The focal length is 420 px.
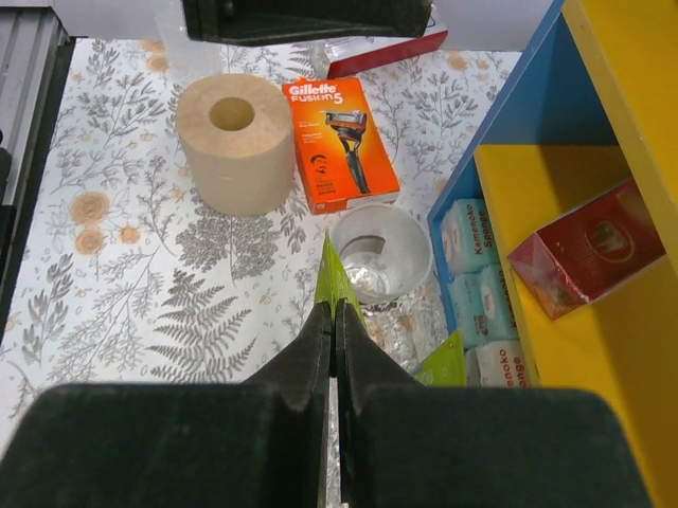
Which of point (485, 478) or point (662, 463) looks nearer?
point (485, 478)

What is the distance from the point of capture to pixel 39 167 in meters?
0.46

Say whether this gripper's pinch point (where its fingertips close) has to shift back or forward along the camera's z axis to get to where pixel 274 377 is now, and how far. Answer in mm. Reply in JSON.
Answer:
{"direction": "back", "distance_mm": 68}

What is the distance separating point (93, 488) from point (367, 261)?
15.32 inches

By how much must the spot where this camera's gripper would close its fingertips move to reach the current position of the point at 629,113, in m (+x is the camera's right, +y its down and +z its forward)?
(0.137, -0.087, 0.043)

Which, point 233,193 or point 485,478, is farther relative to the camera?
point 233,193

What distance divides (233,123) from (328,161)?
114 mm

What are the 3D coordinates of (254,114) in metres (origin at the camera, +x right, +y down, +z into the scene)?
(-0.078, -0.133, 0.385)

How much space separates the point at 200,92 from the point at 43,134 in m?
0.23

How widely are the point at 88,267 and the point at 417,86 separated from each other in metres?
0.46

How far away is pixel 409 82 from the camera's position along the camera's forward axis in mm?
567

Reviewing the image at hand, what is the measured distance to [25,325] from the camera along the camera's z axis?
0.39 metres

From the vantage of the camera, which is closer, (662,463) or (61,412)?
(61,412)

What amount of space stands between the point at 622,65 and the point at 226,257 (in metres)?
0.36

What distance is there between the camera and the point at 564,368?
0.28m

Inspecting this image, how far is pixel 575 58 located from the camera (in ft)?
0.89

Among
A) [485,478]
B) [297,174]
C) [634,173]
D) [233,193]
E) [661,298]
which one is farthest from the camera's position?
[297,174]

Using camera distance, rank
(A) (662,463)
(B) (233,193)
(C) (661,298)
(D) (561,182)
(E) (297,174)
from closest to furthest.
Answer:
(A) (662,463) < (C) (661,298) < (D) (561,182) < (B) (233,193) < (E) (297,174)

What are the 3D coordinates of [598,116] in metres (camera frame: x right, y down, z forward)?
(0.205, -0.112, 0.326)

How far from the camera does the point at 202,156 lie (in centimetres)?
36.2

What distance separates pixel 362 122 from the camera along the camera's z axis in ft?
1.65

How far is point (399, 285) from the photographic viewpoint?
1.242 ft

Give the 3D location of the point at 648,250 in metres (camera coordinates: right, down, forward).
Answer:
(0.204, -0.006, 0.271)

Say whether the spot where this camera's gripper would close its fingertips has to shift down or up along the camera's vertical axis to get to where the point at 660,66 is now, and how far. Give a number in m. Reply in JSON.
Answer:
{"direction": "up", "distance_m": 0.116}

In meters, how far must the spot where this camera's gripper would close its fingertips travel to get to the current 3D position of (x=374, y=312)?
0.28

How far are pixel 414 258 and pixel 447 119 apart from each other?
278 millimetres

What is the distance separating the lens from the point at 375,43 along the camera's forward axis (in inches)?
21.02
